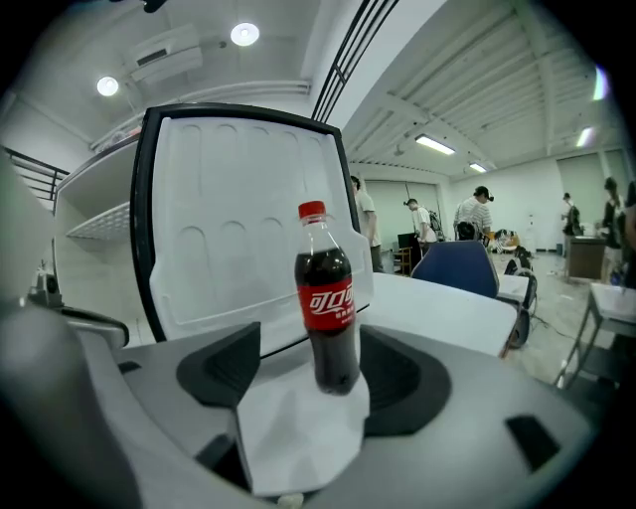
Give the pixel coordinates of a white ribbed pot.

I can't tell, because I don't see any white ribbed pot.

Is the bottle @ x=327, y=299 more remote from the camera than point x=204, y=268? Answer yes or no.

No.

